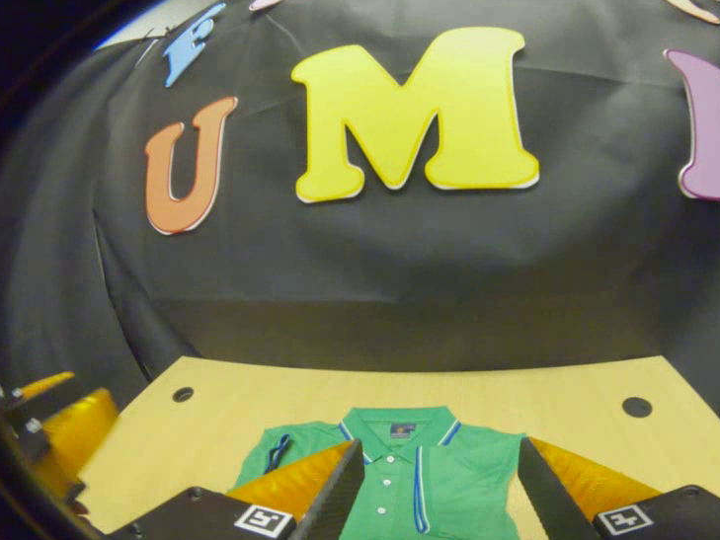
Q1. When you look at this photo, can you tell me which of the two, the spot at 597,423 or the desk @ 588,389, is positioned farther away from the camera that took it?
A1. desk @ 588,389

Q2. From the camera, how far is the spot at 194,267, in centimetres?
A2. 58.4

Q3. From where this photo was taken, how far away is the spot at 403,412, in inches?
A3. 17.2

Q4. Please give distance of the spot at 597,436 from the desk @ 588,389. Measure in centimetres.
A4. 12.4

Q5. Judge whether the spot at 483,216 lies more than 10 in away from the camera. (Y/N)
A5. Y

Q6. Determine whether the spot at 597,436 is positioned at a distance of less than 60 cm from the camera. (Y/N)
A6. Y

